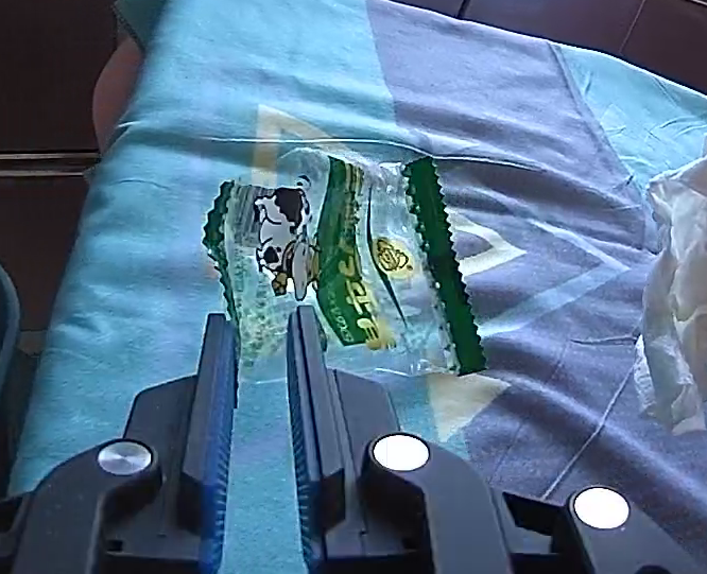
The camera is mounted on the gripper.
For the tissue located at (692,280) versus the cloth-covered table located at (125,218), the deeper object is the cloth-covered table.
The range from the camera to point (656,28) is 90 centimeters.
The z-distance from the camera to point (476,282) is 27 centimeters.
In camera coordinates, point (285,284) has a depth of 13 centimeters.
